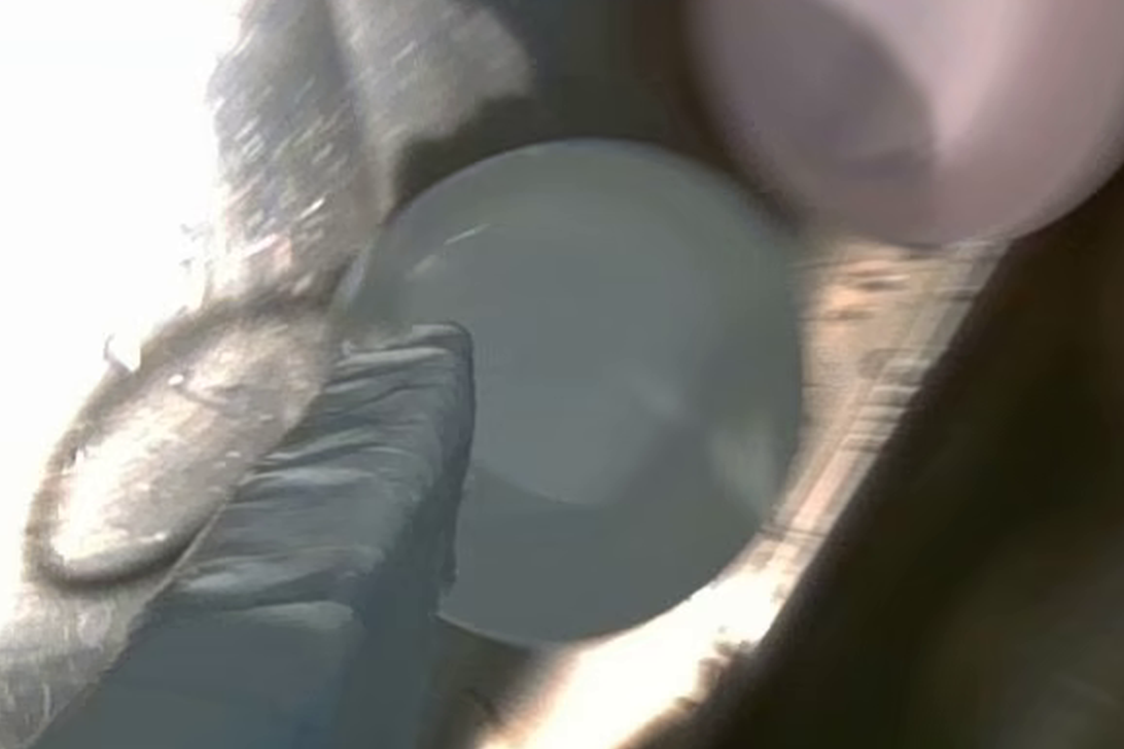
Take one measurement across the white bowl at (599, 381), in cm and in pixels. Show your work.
True size ≈ 13.8 cm
Endpoints: (520, 151), (675, 601)
Apparent size = √((675 − 520)² + (601 − 151)²) = 476 px
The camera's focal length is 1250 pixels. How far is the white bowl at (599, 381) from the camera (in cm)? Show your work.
Distance = focal length × true size ÷ apparent size = 1250 × 13.8 ÷ 476 = 36.2 cm
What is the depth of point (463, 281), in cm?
35.0
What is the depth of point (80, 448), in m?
0.325
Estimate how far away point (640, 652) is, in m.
0.384
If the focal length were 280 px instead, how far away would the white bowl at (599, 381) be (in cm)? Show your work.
Distance = focal length × true size ÷ apparent size = 280 × 13.8 ÷ 476 = 8.1 cm
